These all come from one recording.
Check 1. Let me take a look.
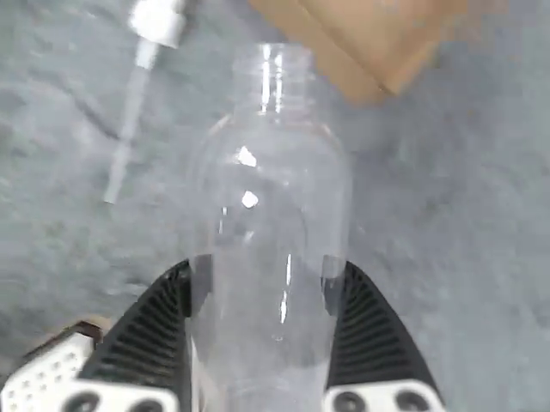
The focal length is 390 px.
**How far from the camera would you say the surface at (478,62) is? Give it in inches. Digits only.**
10.2

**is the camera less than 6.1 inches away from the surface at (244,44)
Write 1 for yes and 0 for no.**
0

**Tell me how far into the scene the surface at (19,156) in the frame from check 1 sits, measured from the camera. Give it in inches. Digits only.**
9.1

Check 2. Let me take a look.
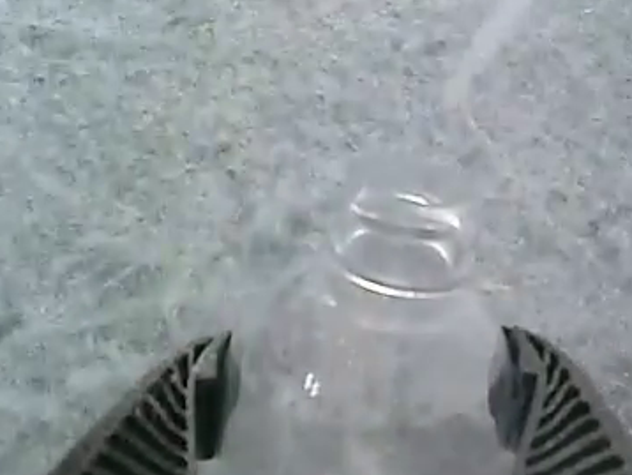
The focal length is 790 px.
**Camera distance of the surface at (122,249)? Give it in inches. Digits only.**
9.7

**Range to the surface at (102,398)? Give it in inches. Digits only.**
8.7

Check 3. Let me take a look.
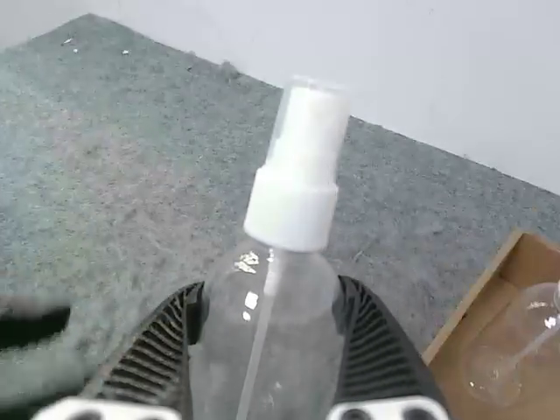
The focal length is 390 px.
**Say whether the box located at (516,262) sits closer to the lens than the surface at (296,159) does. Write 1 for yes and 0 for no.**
0

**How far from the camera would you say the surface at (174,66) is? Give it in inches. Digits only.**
23.5

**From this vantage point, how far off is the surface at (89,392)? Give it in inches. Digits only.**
3.1

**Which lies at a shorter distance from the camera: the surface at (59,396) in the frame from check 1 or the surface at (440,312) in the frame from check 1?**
surface at (59,396) in the frame from check 1

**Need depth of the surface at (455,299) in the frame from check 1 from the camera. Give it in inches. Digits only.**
11.4

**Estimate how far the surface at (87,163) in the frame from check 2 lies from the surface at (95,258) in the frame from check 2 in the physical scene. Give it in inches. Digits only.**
1.4

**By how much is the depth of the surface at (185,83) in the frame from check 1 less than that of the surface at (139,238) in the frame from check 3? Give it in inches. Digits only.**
6.1

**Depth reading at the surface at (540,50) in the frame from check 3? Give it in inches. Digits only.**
17.2

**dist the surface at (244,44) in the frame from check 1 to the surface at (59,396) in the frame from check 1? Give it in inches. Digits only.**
8.5

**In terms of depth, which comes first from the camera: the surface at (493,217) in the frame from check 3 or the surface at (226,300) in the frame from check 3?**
surface at (226,300) in the frame from check 3

